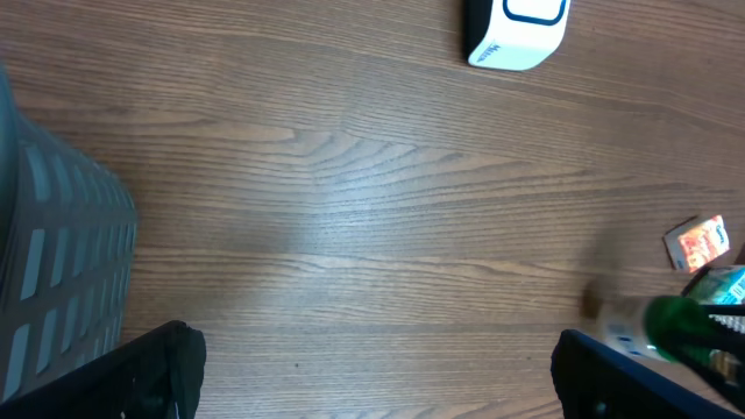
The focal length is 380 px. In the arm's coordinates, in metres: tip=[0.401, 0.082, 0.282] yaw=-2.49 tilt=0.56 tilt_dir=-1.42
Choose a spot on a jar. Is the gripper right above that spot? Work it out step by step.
Jar: at (675, 320)
Going straight down, the gripper lands at: (287, 251)
Gap right in the picture ≈ 0.367 m
Gap up in the picture ≈ -0.063 m
Picture right, in the arm's axes = (cos(yaw), sin(yaw)) = (cos(-2.49), sin(-2.49)) = (-0.795, -0.606)
Picture up, in the arm's axes = (-sin(yaw), cos(yaw)) = (0.606, -0.795)
Move = gap right · picture right + gap up · picture up = 0.367 · (-0.795, -0.606) + (-0.063) · (0.606, -0.795) = (-0.330, -0.172) m
Target = tip + move = (0.401, 0.082) + (-0.330, -0.172) = (0.071, -0.090) m
Distance to move = √((-0.330)² + (-0.172)²) = 0.372 m
Lined up (within 0.02 m)? 0.372 ≥ 0.02, so no
